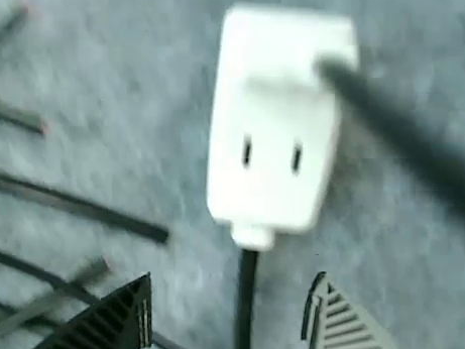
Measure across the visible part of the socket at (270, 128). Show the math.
Actual size: about 3.0 cm
Edges: (211, 121), (338, 137)
Size in the image = sqrt((338 - 211)^2 + (137 - 121)^2) = 128 px
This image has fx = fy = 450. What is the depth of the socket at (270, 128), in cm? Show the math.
Depth = focal length * actual size / size in the image = 450 * 3.0 / 128 = 10.5 cm
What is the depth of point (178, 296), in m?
0.146
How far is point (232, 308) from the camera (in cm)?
14.5
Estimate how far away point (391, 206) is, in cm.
12.8
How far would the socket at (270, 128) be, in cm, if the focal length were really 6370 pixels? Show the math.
Depth = focal length * actual size / size in the image = 6370 * 3.0 / 128 = 149.3 cm
